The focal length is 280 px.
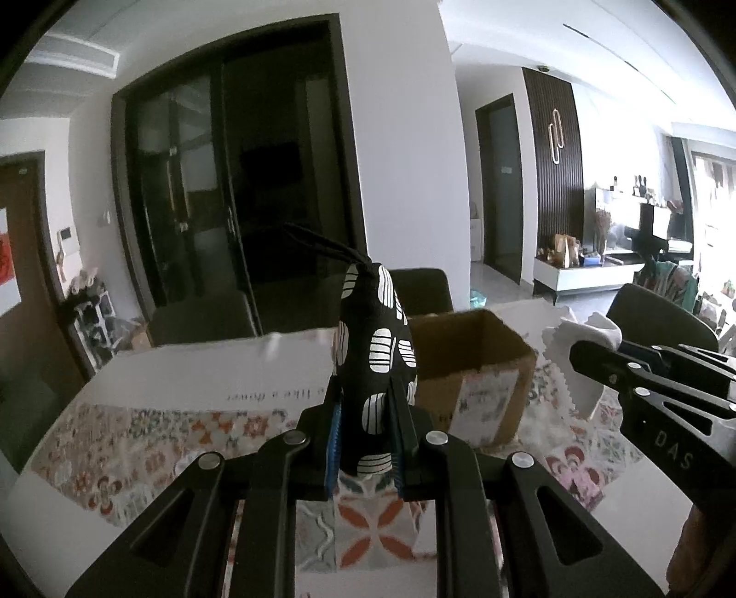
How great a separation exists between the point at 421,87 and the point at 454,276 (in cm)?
111.3

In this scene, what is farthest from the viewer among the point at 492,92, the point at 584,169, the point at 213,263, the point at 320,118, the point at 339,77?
the point at 492,92

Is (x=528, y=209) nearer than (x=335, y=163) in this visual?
No

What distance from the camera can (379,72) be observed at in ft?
3.552

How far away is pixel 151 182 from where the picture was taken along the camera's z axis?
4.223ft

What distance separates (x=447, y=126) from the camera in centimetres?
123.4

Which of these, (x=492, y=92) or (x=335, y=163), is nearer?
(x=335, y=163)

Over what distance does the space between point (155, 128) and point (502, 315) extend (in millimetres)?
2124

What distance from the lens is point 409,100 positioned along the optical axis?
1164mm

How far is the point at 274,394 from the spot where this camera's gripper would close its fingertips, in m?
0.435

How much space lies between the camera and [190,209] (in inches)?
55.42

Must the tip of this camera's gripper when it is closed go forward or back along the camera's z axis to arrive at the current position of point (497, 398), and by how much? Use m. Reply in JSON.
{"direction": "forward", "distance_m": 0.166}

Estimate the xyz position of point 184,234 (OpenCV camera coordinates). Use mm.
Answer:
(-1128, -493, 1466)

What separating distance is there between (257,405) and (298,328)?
4.475 ft

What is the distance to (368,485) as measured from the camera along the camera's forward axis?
319 mm

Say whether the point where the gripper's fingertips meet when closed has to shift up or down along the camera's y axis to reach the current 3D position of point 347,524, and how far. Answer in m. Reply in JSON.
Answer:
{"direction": "down", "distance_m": 0.217}

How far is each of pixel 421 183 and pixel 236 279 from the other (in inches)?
47.62

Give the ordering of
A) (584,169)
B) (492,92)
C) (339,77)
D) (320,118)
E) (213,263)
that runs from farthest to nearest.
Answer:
(492,92) > (584,169) > (213,263) > (320,118) > (339,77)

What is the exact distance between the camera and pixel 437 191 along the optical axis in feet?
4.541

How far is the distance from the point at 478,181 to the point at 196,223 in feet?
10.860

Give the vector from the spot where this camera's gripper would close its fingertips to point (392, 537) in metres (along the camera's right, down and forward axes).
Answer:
(0.032, 0.221, 0.115)

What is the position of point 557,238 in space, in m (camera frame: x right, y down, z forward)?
(1.768, -0.684, 2.098)

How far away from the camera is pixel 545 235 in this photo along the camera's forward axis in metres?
2.284

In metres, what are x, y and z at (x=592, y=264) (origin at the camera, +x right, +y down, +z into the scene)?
(2.177, -0.465, 2.026)

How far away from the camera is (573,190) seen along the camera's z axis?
6.835 feet

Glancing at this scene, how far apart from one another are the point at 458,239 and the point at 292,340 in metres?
1.181

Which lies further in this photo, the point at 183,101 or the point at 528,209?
the point at 528,209
